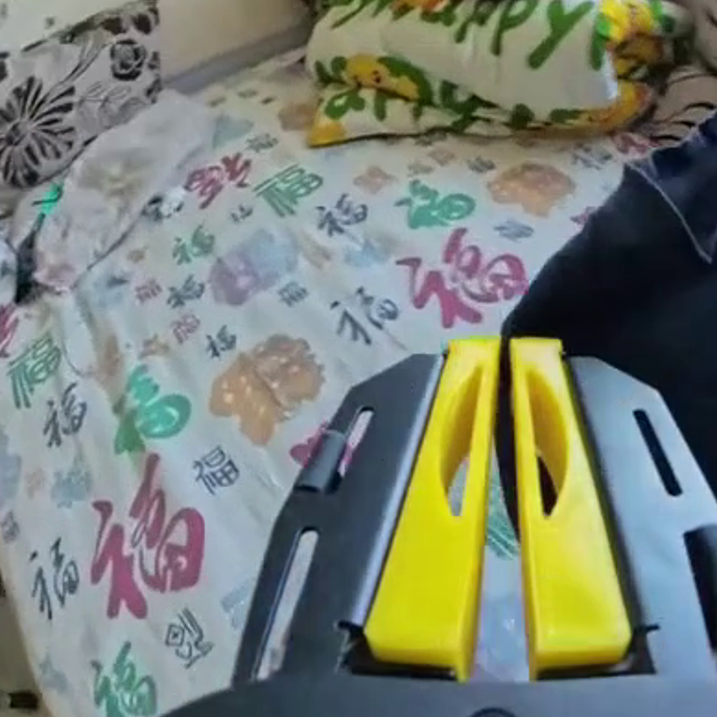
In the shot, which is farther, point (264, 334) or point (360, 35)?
point (360, 35)

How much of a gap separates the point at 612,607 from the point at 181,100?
58.59 inches

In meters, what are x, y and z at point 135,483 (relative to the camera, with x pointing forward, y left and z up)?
(0.724, 0.329, -0.178)

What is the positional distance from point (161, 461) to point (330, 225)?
1.658ft

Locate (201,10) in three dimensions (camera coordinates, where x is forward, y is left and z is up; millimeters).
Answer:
(1368, 546, 1030)

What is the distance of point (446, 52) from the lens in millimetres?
963

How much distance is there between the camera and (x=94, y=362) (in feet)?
2.899

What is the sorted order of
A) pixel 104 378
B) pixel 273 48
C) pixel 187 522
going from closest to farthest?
1. pixel 187 522
2. pixel 104 378
3. pixel 273 48

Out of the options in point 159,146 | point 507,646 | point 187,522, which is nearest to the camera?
point 507,646

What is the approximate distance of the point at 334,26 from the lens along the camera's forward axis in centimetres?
113.9

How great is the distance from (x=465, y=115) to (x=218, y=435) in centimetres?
83.8

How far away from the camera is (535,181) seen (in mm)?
934

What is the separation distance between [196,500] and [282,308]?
332 millimetres

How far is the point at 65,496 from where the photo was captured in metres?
0.743

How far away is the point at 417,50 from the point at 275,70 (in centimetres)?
63.2

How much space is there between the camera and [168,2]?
129.8cm

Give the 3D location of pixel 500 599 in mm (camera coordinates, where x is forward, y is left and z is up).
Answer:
(503, -138, -259)

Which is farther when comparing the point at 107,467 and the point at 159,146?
the point at 159,146

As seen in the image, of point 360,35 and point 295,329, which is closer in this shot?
point 295,329

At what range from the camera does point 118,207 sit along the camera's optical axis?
1.106 metres

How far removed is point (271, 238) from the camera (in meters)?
0.966

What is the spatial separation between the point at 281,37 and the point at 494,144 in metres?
0.978

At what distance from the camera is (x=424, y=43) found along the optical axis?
983 mm
